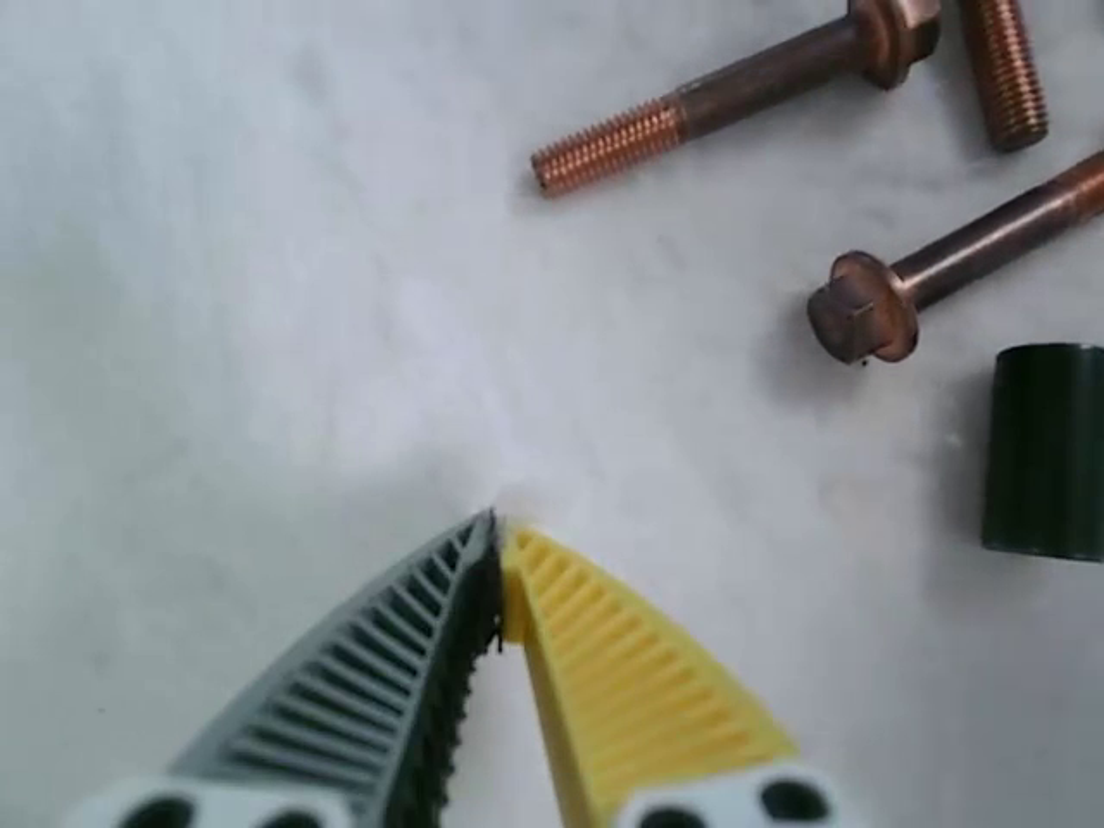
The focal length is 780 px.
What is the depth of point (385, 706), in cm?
8.9
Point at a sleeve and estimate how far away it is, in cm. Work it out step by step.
Pixel: (1042, 449)
Edges: (1042, 344), (1042, 556)
Size in the image = 556 - 344 = 212 px
Actual size ~ 3.3 cm
Depth = focal length * actual size / size in the image = 780 * 3.3 / 212 = 12.1 cm
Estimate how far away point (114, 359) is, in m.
0.142
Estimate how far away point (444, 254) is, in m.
0.141
